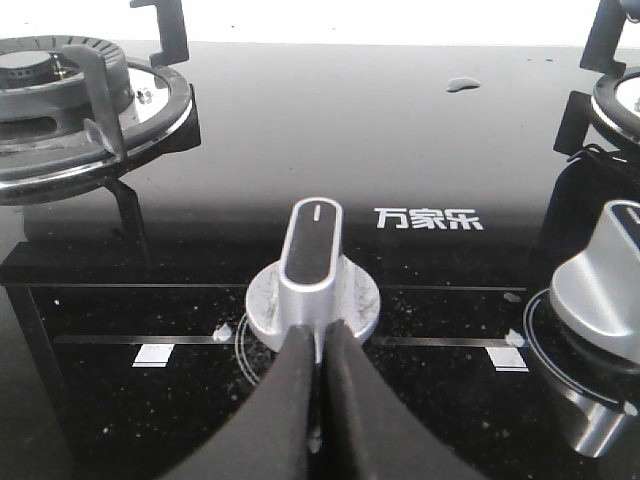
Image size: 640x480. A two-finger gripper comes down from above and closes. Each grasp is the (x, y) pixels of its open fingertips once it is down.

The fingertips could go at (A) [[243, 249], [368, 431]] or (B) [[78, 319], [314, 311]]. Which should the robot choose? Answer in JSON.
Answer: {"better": "A", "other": "finger_hits_object"}

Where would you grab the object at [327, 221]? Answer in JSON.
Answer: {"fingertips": [[216, 307], [373, 314]]}

